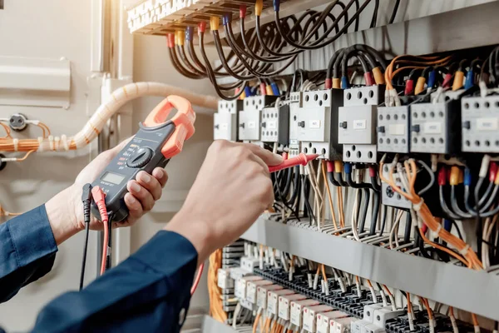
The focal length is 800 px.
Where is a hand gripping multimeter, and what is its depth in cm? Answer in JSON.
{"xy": [146, 152], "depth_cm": 111.6}
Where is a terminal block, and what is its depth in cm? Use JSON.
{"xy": [359, 124], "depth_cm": 112.8}
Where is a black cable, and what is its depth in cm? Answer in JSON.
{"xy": [86, 226], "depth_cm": 106.4}
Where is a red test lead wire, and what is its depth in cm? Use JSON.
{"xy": [104, 219], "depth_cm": 104.8}
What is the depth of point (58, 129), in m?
1.564
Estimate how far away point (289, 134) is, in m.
1.325
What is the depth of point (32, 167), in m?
1.544
